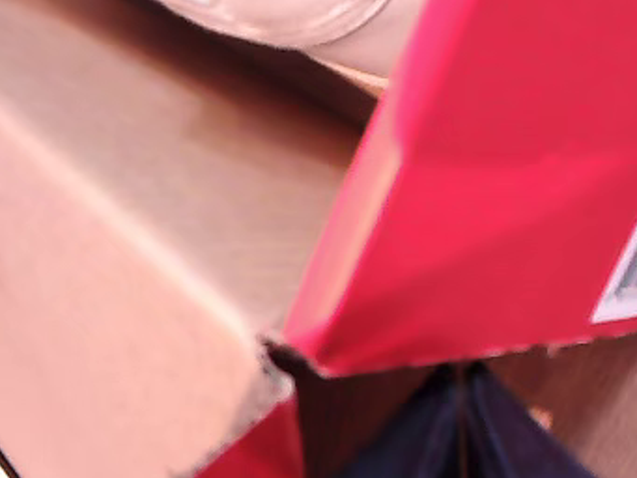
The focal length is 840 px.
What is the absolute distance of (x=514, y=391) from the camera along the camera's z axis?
208 millimetres

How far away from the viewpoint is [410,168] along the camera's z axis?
85 mm

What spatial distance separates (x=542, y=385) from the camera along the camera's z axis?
20.3 cm

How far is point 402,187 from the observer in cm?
8.7

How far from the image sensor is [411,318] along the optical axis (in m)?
0.101

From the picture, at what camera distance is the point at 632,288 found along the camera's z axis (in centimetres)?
14.7

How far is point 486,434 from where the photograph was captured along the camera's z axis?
10.5 centimetres

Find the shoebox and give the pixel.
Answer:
[604, 64]

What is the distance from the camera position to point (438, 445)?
0.104m

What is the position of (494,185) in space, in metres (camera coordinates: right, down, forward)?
(0.020, -0.006, 0.097)

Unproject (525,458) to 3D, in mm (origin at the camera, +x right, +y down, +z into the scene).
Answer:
(24, 26, 97)
